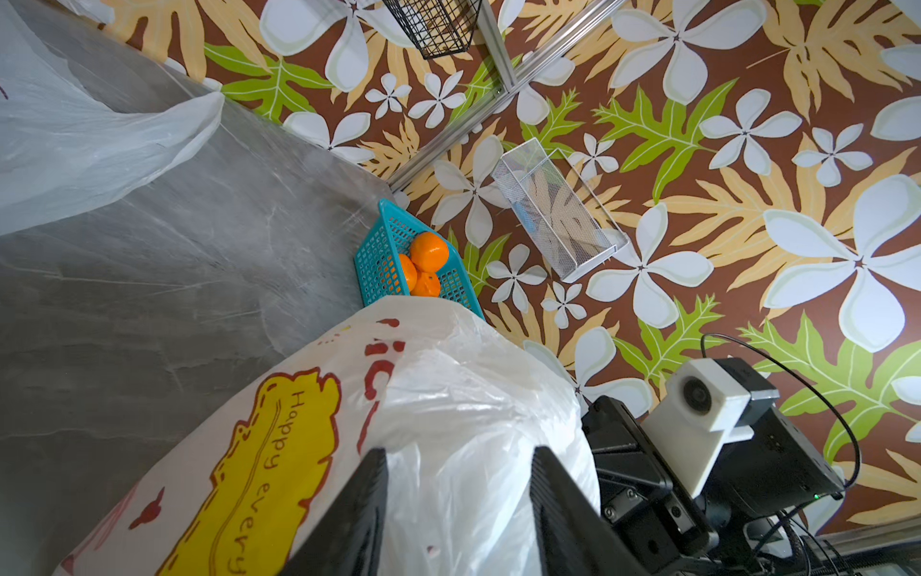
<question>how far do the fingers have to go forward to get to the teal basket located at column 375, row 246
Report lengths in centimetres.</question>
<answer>42.0 centimetres</answer>
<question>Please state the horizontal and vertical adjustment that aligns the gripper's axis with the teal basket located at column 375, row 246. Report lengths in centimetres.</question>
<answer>left: 13.1 centimetres, down: 9.3 centimetres</answer>
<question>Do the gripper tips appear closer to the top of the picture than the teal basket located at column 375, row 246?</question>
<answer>no</answer>
